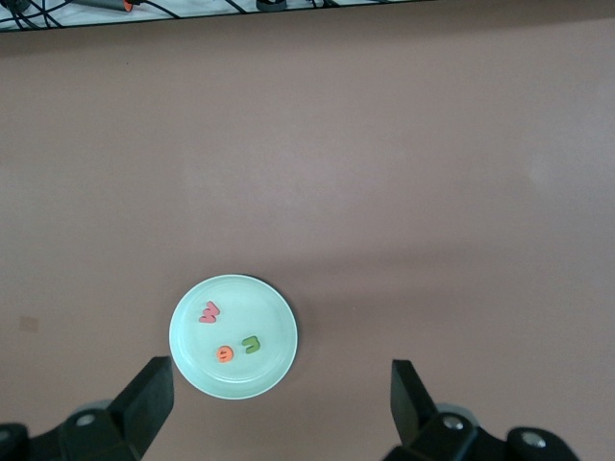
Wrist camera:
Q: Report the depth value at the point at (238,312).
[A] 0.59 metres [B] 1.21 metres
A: [A] 0.59 metres
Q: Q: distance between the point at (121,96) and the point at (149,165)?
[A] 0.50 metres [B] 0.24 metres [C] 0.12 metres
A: [C] 0.12 metres
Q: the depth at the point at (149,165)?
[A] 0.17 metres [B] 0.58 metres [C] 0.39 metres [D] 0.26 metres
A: [B] 0.58 metres
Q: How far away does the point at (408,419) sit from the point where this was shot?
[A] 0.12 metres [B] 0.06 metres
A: [A] 0.12 metres
